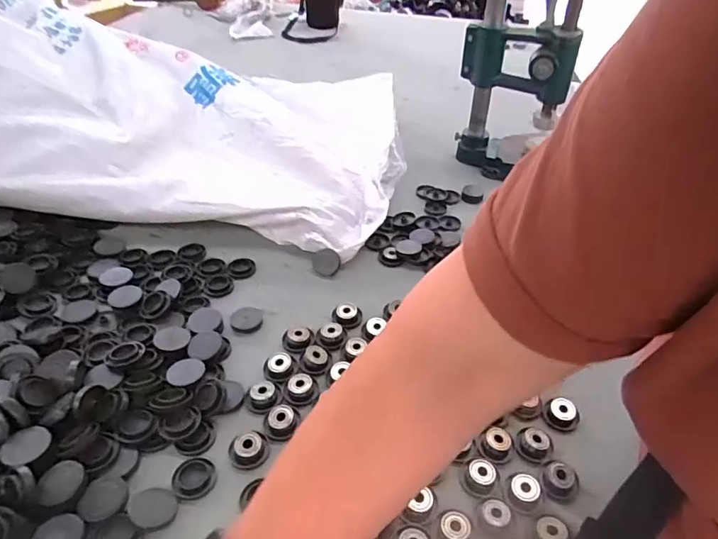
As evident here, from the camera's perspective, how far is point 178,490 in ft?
1.293

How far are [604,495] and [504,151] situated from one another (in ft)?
1.840

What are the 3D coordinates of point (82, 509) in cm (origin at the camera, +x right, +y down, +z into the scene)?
(-20.0, 17.4, 37.9)

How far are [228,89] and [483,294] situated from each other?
0.741 m

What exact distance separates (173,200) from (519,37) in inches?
20.69

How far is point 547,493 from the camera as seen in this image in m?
0.392

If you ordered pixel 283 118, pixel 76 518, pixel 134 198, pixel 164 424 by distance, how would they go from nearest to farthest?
pixel 76 518 < pixel 164 424 < pixel 134 198 < pixel 283 118

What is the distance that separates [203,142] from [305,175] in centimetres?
18.7

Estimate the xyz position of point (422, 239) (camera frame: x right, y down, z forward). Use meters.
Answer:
(0.083, -0.039, 0.645)

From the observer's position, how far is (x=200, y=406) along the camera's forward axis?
1.448 ft

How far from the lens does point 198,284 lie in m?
0.580

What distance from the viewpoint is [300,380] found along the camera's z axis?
0.468 metres

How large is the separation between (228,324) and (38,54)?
0.543 metres

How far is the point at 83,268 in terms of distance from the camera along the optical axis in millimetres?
597

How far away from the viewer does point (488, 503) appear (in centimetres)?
37.9

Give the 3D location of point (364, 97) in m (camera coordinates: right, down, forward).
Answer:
(0.011, -0.303, 0.882)

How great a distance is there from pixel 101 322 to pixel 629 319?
1.687 feet

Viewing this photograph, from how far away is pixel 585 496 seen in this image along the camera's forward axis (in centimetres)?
38.9

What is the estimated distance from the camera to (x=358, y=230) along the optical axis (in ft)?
2.163

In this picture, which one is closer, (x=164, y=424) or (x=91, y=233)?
(x=164, y=424)

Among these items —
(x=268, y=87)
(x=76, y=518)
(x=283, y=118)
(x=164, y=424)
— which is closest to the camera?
(x=76, y=518)

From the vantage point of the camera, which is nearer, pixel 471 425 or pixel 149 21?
pixel 471 425

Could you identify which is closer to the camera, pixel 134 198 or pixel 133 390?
pixel 133 390
